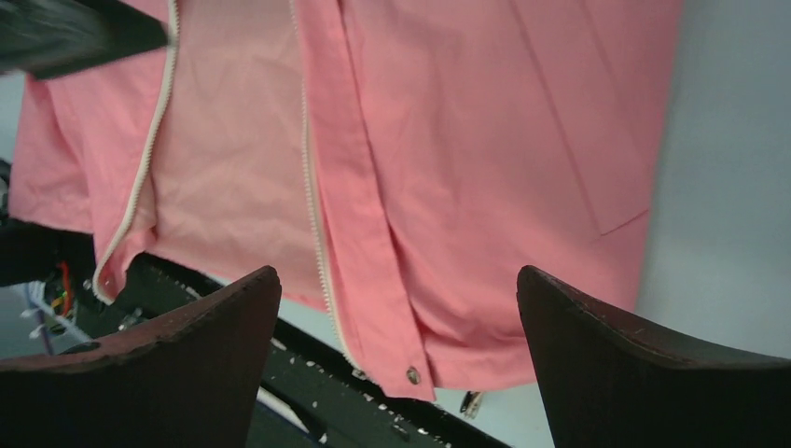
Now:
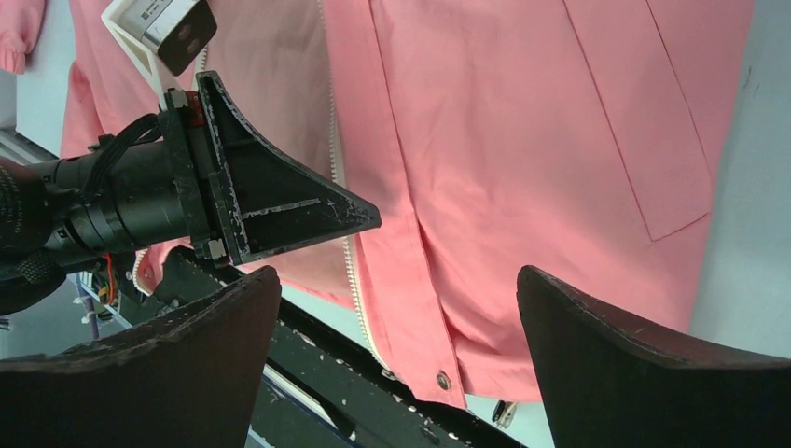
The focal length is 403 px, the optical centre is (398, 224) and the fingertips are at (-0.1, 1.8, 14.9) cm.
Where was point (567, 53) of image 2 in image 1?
[523, 66]
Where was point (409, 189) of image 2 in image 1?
[379, 192]
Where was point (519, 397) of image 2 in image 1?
[485, 386]
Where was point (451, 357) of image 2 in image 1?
[421, 353]
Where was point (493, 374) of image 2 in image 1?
[461, 366]
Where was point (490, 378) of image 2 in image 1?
[457, 370]
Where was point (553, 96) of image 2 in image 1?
[511, 104]
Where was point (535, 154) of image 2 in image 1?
[496, 158]
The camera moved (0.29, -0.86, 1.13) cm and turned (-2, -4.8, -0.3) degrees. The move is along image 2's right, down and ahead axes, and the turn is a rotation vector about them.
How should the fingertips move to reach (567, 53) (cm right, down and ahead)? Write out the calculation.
In image 1: (523, 66)
Lens distortion: small
Corrected for the turn = (523, 66) rotated by (2, 4.8, 0.3) degrees = (564, 45)
Shift in y = 45 - 53 = -8 px, too small to triangulate
Depth by eye: about 19.9 cm
Right of the camera = (x - centre x) * depth / focal length = (567 - 398) * 19.9 / 403 = 8.3 cm
Down from the camera = (y - centre y) * depth / focal length = (53 - 224) * 19.9 / 403 = -8.4 cm
Offset = (right, down, depth) - fingertips = (8.3, -8.4, 19.9) - (-0.1, 1.8, 14.9) = (8.4, -10.2, 5.0) cm
If I closed now, would that point be between the fingertips? no
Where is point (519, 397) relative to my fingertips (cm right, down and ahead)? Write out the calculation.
In image 1: (485, 386)
Lens distortion: small
Corrected for the turn = (485, 386) rotated by (2, 4.8, 0.3) degrees = (519, 374)
Shift in y = 374 - 397 = -23 px
Pixels from centre = 374 - 224 = 150 px
Depth = (focal length * move down - pixels from centre * move ahead) / shift = (403 * (-0.86) - 150 * 1.13) / (-23) = (-346.58 - 169.5) / (-23) = -516.08 / (-23) = 22.4 cm
Right of the camera = (x - centre x) * depth / focal length = (519 - 398) * 22.4 / 403 = 6.7 cm
Down from the camera = (y - centre y) * depth / focal length = (397 - 224) * 22.4 / 403 = 9.6 cm
Offset = (right, down, depth) - fingertips = (6.7, 9.6, 22.4) - (-0.1, 1.8, 14.9) = (6.8, 7.8, 7.5) cm
If I closed now, would that point be between the fingertips? no
